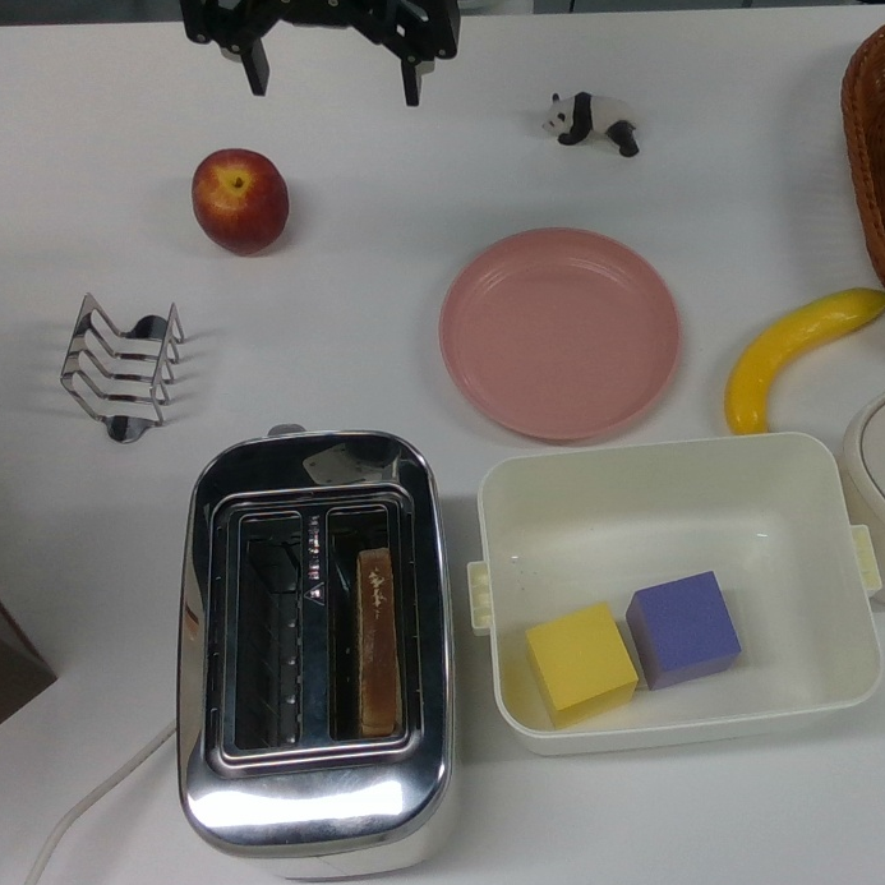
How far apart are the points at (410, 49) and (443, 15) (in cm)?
3.1
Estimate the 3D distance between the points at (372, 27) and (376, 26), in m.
0.002
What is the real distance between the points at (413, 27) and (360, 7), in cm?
4.3
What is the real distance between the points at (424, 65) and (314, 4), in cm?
7.6
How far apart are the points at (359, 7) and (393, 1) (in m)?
0.03
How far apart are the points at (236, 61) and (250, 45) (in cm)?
1.6
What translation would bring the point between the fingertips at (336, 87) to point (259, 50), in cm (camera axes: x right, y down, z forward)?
-4.3, -1.7, -1.6
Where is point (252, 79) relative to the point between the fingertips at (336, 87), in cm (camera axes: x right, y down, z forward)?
-4.7, 0.1, -1.8
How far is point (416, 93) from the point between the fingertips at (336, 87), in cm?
5.1
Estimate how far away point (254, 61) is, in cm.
66.7
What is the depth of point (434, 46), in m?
0.64
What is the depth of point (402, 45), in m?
0.64
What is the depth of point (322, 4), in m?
0.60
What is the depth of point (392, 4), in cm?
63.6
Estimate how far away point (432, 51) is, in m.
0.64
